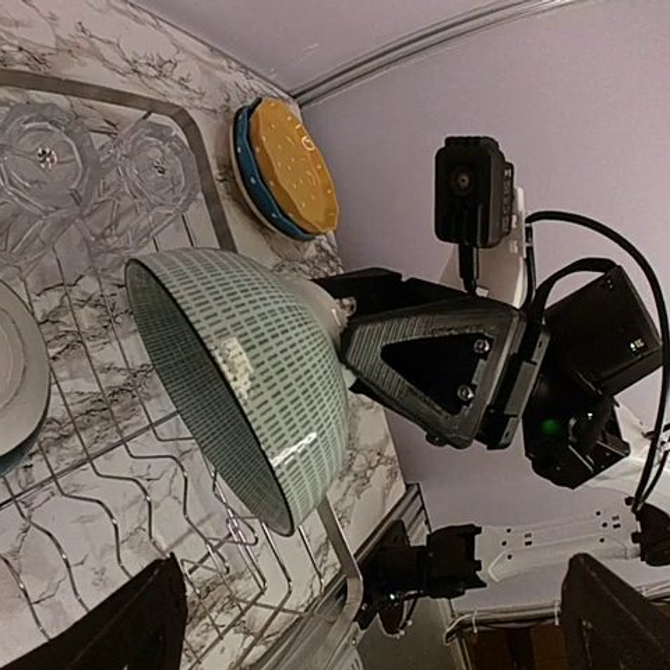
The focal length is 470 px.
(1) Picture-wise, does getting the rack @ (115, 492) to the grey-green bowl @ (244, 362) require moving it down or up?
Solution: up
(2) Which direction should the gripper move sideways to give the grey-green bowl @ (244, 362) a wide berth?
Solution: right
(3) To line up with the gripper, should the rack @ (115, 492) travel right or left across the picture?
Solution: right
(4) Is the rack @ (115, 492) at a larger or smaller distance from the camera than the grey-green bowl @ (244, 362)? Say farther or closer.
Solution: farther
